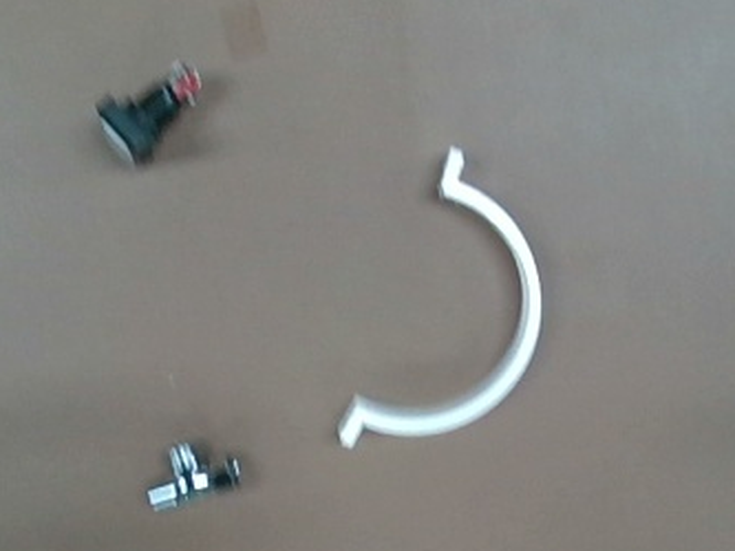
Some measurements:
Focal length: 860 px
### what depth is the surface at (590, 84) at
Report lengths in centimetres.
About 54.9 cm.

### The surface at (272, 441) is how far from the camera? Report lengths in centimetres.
Looks like 55.5 cm.

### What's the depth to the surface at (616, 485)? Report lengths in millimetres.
Maybe 567 mm.

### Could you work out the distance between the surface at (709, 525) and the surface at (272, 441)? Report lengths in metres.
My estimate is 0.304 m.

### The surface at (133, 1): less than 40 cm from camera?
no

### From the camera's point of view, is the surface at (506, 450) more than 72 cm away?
no

